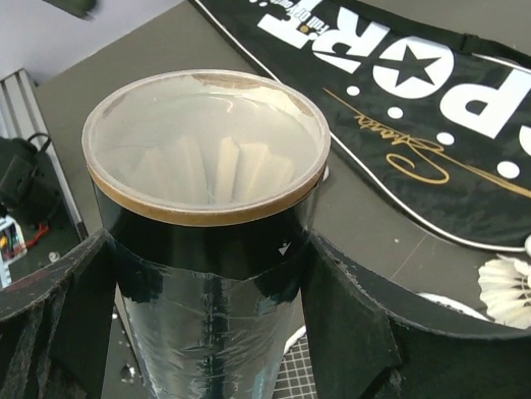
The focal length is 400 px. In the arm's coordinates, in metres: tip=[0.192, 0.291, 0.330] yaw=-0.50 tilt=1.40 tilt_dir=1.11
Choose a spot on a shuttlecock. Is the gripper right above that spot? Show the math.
Shuttlecock: at (513, 286)
Where the gripper would land: (212, 236)
Gap right in the picture: about 0.231 m
Gap up in the picture: about 0.046 m, after correcting for the viewing angle (in raw pixels, the point is below the landing spot)
Picture right, in the arm's axes = (cos(yaw), sin(yaw)) = (cos(-0.50), sin(-0.50)) = (0.878, -0.479)
Picture up, in the arm's axes = (-sin(yaw), cos(yaw)) = (0.479, 0.878)
Move = gap right * picture right + gap up * picture up = 0.231 * (0.878, -0.479) + 0.046 * (0.479, 0.878) = (0.225, -0.070) m
New position = tip + move = (0.192, 0.291) + (0.225, -0.070) = (0.417, 0.221) m
Length of the move = sqrt(0.225^2 + (-0.070)^2) = 0.236 m
Lined up (within 0.02 m)? 0.236 >= 0.02, so no
